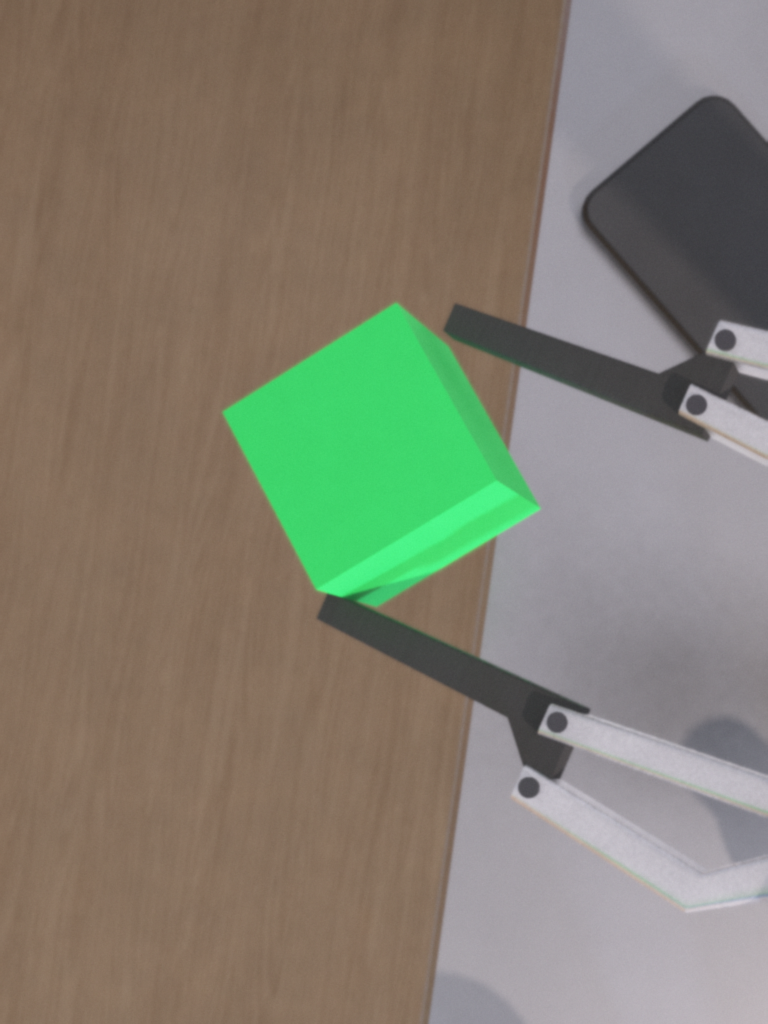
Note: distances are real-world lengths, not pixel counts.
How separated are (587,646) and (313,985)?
26.50 inches

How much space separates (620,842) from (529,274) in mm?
349

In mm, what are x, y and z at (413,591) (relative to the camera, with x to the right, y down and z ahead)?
(20, 54, 1330)

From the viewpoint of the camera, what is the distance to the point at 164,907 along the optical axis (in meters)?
1.314

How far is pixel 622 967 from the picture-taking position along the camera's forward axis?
69.7cm

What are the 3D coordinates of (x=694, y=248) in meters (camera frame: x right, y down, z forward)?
(0.113, -0.096, 0.708)

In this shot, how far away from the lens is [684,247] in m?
0.708

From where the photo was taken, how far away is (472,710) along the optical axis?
2.310 feet

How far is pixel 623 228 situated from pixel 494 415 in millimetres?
631

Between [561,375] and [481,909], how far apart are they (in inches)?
12.78

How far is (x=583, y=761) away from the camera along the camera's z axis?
0.703 metres

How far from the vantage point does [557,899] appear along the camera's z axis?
699 mm

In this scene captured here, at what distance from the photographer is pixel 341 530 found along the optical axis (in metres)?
0.415

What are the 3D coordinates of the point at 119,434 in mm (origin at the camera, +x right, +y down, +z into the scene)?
(-181, -53, 1338)

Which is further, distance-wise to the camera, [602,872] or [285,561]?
[285,561]

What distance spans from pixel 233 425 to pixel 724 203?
0.338 metres

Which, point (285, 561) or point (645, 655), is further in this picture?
point (285, 561)

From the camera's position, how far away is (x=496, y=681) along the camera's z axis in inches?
16.49

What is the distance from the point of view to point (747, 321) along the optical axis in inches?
27.80

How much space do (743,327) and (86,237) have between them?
989 mm
